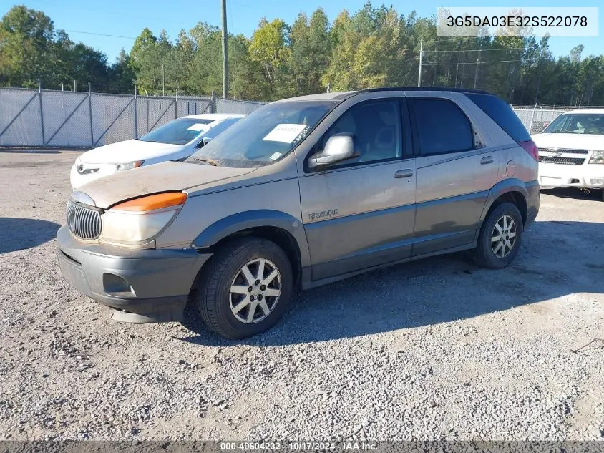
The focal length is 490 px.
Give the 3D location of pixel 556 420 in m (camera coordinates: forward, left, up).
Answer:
(2.77, -1.45, -1.10)

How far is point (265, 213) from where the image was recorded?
363cm

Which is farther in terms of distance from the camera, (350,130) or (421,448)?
(350,130)

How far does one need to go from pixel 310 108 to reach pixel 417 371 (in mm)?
2377

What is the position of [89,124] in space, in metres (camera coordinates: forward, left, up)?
(21.12, 9.21, 4.40)

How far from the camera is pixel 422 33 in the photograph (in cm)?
6346

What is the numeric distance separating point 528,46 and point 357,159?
269 ft

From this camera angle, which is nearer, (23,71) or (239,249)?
(239,249)

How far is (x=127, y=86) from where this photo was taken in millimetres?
78834

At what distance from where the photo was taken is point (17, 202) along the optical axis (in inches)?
330

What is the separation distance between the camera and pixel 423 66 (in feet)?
206

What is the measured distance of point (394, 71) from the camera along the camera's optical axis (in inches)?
2283

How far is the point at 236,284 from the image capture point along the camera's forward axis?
3608 millimetres

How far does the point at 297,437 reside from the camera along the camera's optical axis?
103 inches

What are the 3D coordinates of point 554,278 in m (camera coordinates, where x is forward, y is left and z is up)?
(5.19, -2.69, -0.56)

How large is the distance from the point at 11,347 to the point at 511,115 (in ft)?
17.8

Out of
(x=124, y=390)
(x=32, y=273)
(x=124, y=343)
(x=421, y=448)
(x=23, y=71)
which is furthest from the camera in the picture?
(x=23, y=71)

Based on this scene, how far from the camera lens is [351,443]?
256 cm

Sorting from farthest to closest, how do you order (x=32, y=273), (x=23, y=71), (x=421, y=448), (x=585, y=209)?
(x=23, y=71) > (x=585, y=209) > (x=32, y=273) > (x=421, y=448)

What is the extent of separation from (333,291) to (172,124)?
631cm

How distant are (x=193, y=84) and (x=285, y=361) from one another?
71407 mm

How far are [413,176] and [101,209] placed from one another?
2666 millimetres

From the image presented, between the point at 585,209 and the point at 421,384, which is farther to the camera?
the point at 585,209
